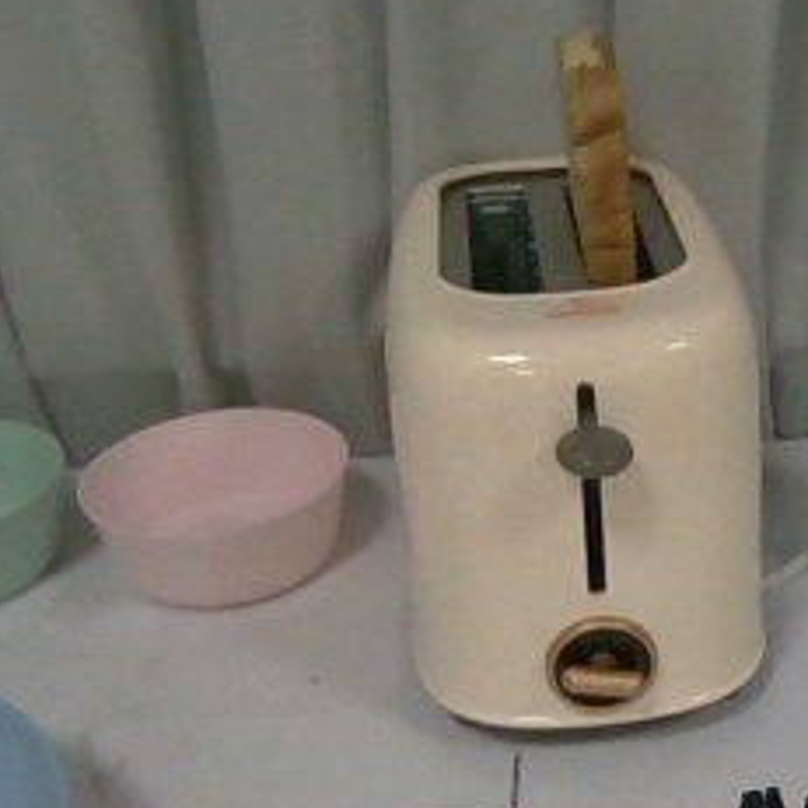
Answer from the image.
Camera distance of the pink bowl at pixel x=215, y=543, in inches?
22.8 in
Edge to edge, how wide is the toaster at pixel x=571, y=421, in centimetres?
12.2 cm
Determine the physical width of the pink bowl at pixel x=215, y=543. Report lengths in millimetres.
113 mm
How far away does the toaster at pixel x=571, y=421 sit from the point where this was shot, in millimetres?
448 mm
